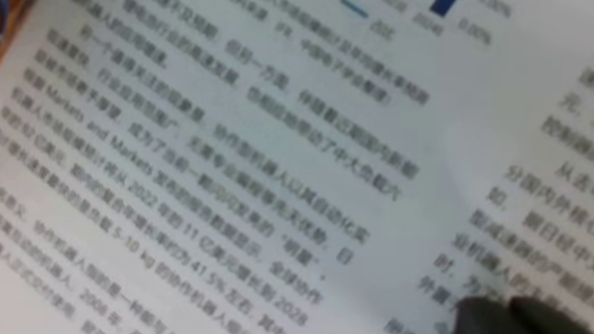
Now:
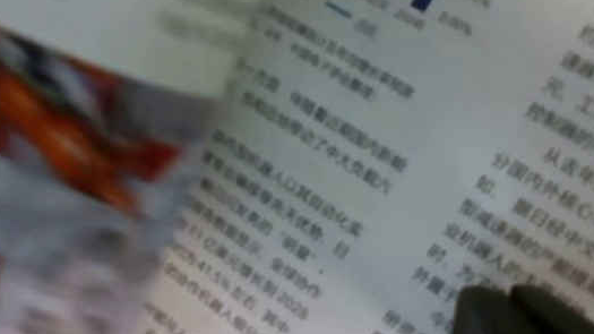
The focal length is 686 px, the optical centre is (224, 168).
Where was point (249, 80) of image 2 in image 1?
[255, 75]
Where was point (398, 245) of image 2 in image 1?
[405, 253]
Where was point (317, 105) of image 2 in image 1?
[327, 106]
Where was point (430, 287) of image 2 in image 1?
[435, 296]
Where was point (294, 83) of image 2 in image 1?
[304, 81]
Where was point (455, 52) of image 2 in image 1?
[473, 60]
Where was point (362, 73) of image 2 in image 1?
[376, 75]
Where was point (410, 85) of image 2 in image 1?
[424, 91]
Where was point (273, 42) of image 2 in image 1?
[283, 37]
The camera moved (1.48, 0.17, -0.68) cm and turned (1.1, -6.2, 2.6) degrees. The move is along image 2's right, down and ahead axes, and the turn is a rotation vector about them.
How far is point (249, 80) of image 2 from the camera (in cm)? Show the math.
Match in image 1: (255, 75)
Lens distortion: small
Without the rotation = (255, 75) rotated by (-1.1, 6.2, -2.6) degrees = (326, 84)
Shift in x = 326 - 249 = 77 px
Pixels from centre = 326 - 224 = 102 px
Depth = (focal length * move right - pixels from centre * move ahead) / shift = (686 * 1.48 - 102 * (-0.68)) / 77 = (1015.28 - (-69.36)) / 77 = 1084.64 / 77 = 14.1 cm
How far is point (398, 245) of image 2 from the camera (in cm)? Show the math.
Match in image 1: (405, 253)
Lens distortion: small
Without the rotation = (405, 253) rotated by (-1.1, 6.2, -2.6) degrees = (492, 259)
Shift in x = 492 - 398 = 94 px
Pixels from centre = 492 - 224 = 268 px
Depth = (focal length * move right - pixels from centre * move ahead) / shift = (686 * 1.48 - 268 * (-0.68)) / 94 = (1015.28 - (-182.24)) / 94 = 1197.52 / 94 = 12.7 cm
